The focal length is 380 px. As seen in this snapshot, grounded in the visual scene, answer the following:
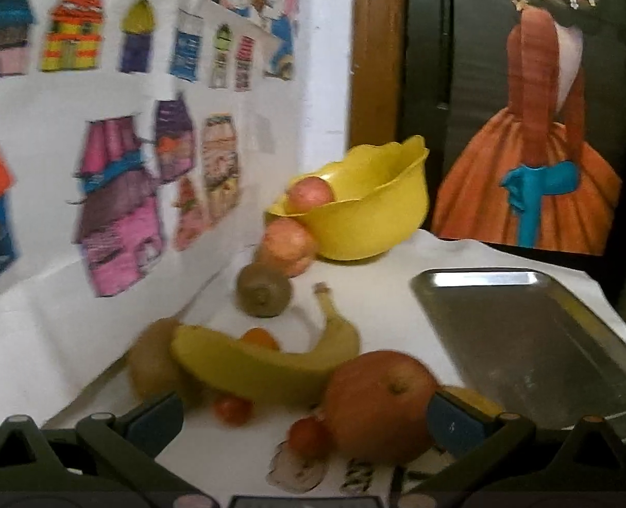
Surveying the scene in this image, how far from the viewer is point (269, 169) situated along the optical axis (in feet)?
1.575

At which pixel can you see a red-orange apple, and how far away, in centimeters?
[379,402], 18.7 centimeters

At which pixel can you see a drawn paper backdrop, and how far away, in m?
[45,150], 0.158 m

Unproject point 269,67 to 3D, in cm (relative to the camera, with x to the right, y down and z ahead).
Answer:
(-5.1, -23.1, 42.8)

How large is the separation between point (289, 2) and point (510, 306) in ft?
1.586

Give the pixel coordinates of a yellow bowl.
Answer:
[364, 202]

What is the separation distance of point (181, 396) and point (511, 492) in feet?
0.683

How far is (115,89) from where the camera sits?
196 mm

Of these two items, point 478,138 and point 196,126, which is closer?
point 196,126

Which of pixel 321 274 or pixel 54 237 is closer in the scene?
pixel 54 237

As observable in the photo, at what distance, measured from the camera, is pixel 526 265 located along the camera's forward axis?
0.537 meters

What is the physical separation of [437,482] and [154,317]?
240mm

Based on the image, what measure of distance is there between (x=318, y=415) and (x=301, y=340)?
0.091 meters

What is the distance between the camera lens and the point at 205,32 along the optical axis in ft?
0.913

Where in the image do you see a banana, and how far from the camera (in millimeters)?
[261, 366], 218 millimeters

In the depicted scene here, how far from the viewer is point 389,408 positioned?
0.185 m

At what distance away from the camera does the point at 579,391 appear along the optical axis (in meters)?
0.259

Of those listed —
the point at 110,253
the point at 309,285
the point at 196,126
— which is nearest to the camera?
the point at 110,253

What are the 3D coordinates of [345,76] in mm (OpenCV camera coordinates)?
(55, -299, 591)

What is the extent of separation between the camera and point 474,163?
82.8 cm

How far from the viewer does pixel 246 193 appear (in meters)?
0.415
